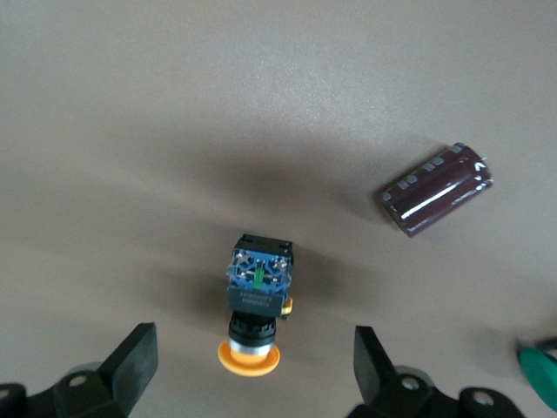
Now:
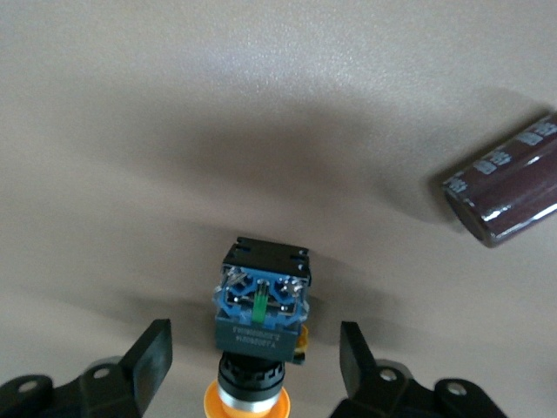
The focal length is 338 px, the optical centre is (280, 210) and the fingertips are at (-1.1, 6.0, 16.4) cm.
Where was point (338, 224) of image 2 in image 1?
[312, 223]
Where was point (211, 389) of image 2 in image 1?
[222, 344]
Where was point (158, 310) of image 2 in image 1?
[175, 279]
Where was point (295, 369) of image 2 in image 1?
[283, 324]
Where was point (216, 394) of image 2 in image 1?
[226, 344]
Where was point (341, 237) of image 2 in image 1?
[314, 232]
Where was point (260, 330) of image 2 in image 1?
[259, 294]
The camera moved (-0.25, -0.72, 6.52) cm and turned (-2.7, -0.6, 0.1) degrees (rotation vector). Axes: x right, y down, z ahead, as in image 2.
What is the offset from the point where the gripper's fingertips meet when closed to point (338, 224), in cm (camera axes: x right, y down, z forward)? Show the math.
In image 1: (312, 223)
Lens distortion: small
Without the rotation = (312, 223) rotated by (2.7, 0.6, -0.1) degrees = (316, 207)
Disparity in x = 316 − 338 = -22 px
Pixels from centre = 316 − 280 = 36 px
Depth = (focal length × move right − pixels from centre × move ahead) ÷ disparity = (338 × (-0.25) − 36 × 6.52) ÷ (-22) = (-84.5 − 234.72) ÷ (-22) = -319.22 ÷ (-22) = 14.5 cm
Right of the camera = (x − centre x) × depth ÷ focal length = (338 − 280) × 14.5 ÷ 338 = 2.5 cm
Down from the camera = (y − centre y) × depth ÷ focal length = (224 − 210) × 14.5 ÷ 338 = 0.6 cm
Offset = (right, down, depth) − fingertips = (2.5, 0.6, 14.5) − (-1.1, 6.0, 16.4) = (3.6, -5.4, -1.9) cm
If I closed now, would that point be between the fingertips? no
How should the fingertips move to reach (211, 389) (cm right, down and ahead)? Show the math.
In image 1: (222, 344)
Lens distortion: small
Without the rotation = (222, 344) rotated by (2.7, 0.6, -0.1) degrees = (227, 326)
Disparity in y = 326 − 389 = -63 px
Pixels from centre = 326 − 210 = 116 px
Depth = (focal length × move down − pixels from centre × move ahead) ÷ disparity = (338 × (-0.72) − 116 × 6.52) ÷ (-63) = (-243.36 − 756.32) ÷ (-63) = -999.68 ÷ (-63) = 15.9 cm
Right of the camera = (x − centre x) × depth ÷ focal length = (211 − 280) × 15.9 ÷ 338 = -3.2 cm
Down from the camera = (y − centre y) × depth ÷ focal length = (389 − 210) × 15.9 ÷ 338 = 8.4 cm
Offset = (right, down, depth) − fingertips = (-3.2, 8.4, 15.9) − (-1.1, 6.0, 16.4) = (-2.1, 2.4, -0.5) cm
If I closed now, would that point be between the fingertips? no
